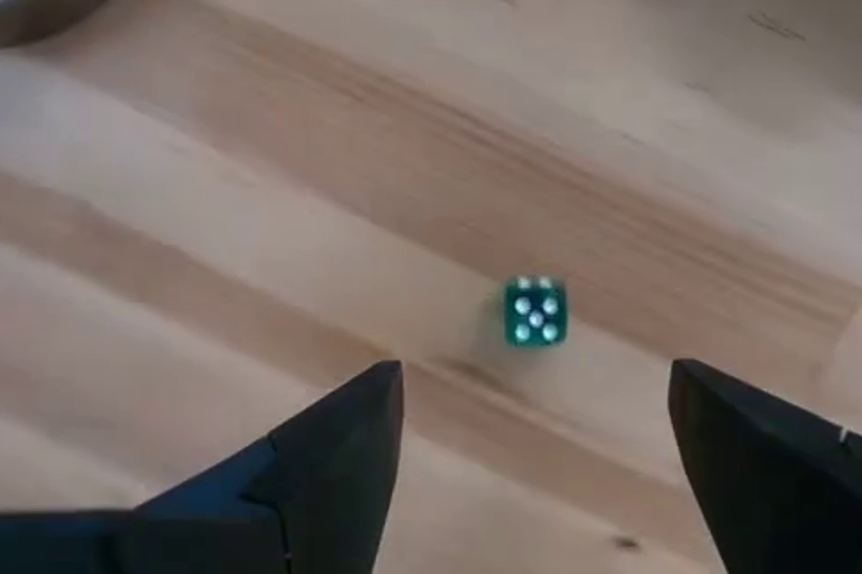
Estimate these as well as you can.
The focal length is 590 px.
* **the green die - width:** 1.6 cm
